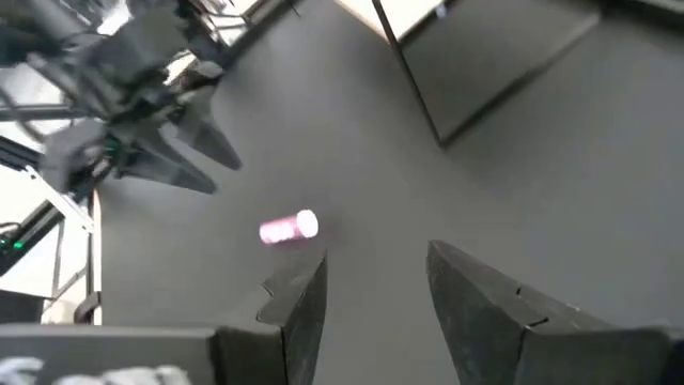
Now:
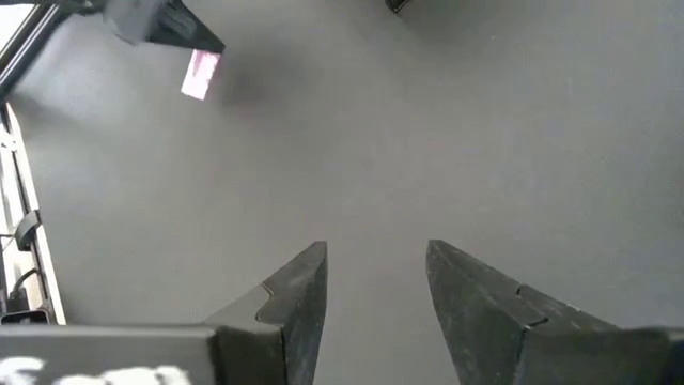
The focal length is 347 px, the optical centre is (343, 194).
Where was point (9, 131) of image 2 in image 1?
[90, 214]
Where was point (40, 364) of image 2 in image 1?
on the gripper
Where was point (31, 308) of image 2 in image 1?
out of view
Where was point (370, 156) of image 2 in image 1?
[418, 279]
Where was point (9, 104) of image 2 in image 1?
[96, 192]
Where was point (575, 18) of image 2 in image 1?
[612, 171]
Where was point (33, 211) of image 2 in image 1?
[95, 292]
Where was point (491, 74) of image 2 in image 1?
[535, 213]
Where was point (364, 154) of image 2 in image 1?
[413, 276]
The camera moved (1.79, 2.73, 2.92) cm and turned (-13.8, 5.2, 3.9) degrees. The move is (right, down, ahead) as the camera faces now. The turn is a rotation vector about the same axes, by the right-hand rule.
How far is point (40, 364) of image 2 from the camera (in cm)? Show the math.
In image 1: it moves with the camera, so can't triangulate
Depth by eye ≈ 3.5 cm
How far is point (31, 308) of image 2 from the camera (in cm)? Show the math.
In image 1: out of view, so can't triangulate
Depth by eye ≈ 41.5 cm
